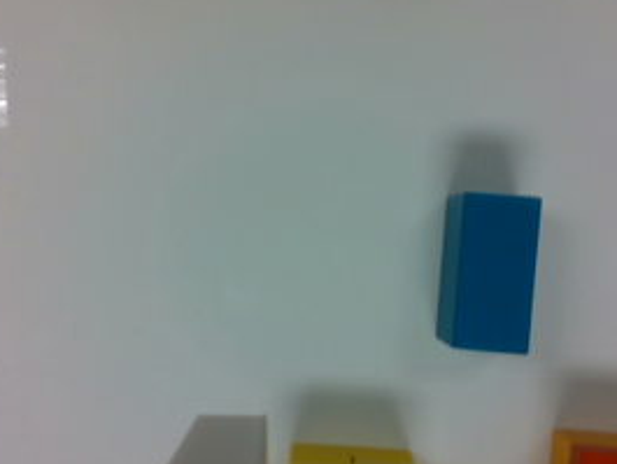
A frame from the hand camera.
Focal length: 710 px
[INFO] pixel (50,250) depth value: 298 mm.
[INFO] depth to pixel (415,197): 299 mm.
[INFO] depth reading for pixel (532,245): 274 mm.
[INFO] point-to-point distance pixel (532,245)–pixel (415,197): 51 mm.
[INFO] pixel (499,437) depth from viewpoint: 301 mm.
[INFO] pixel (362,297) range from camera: 300 mm.
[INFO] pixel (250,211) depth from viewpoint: 298 mm.
